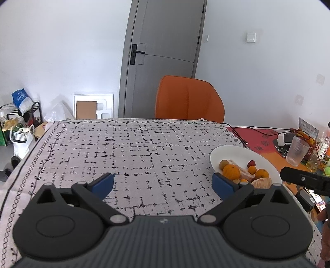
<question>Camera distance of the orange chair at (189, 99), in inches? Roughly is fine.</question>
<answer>36 inches</answer>
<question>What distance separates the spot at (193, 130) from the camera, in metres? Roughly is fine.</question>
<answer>0.55 metres</answer>
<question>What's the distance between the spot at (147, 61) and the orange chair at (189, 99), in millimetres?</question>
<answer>949 millimetres</answer>
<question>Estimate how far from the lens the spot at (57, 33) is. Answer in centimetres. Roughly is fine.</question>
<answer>107 centimetres</answer>
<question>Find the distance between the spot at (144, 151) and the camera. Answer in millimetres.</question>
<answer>386 millimetres</answer>
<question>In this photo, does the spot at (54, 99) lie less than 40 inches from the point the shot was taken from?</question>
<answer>No</answer>
